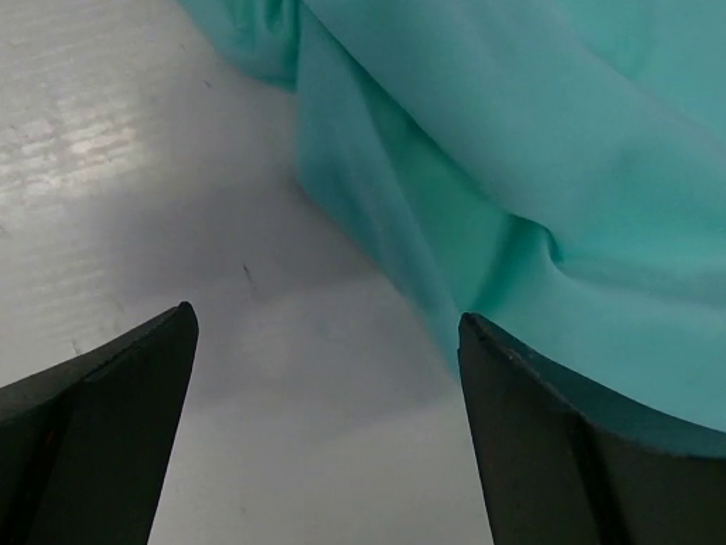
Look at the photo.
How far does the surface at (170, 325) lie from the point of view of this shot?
12.9 centimeters
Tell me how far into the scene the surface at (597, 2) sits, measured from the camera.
21.0 centimeters
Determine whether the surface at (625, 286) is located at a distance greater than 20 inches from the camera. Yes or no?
No
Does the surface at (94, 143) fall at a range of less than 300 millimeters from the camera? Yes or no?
Yes
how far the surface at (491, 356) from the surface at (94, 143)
13.9 centimeters
